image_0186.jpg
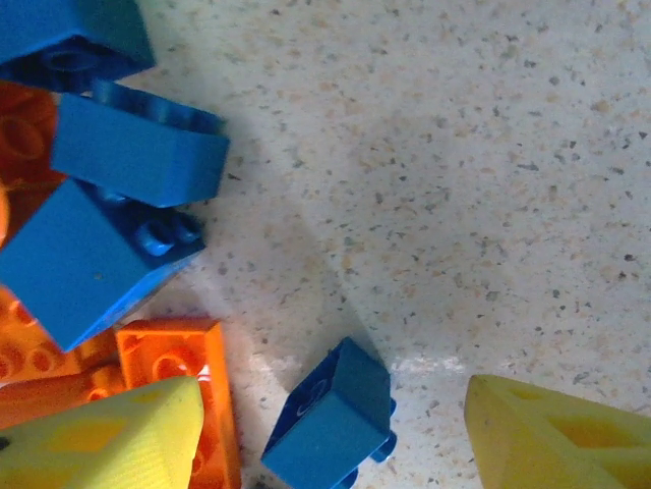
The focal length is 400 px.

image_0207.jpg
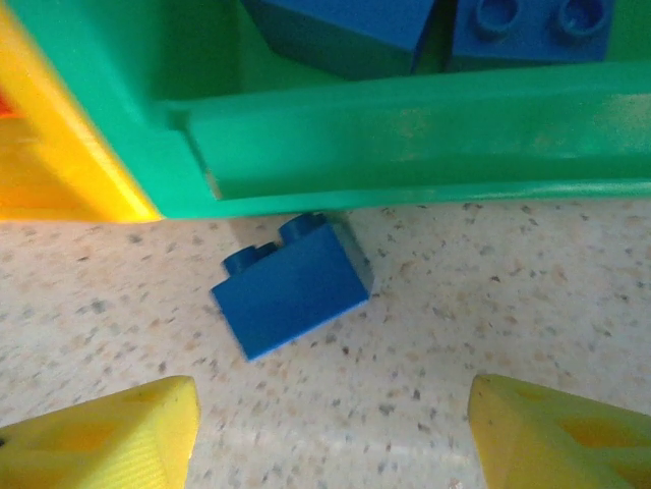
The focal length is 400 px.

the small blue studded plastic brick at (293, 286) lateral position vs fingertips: Left by 9 millimeters.
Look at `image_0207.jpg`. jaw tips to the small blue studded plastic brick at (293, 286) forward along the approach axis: 6 millimeters.
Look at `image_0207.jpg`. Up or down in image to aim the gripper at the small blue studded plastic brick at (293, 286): Up.
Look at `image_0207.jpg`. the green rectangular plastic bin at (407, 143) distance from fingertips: 59 millimeters.
